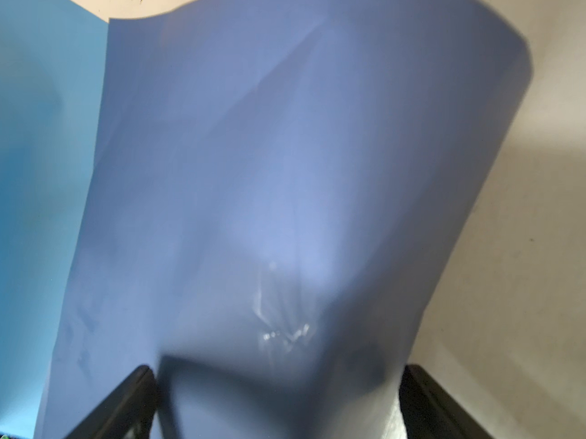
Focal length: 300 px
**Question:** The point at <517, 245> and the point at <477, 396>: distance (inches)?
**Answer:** 2.0

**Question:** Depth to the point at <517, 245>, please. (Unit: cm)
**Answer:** 10.6

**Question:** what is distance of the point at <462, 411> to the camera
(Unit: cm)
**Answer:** 8.1

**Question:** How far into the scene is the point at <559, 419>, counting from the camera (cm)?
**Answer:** 9.7

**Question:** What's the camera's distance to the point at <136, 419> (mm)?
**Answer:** 77

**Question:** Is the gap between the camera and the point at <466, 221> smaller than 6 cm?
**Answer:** no

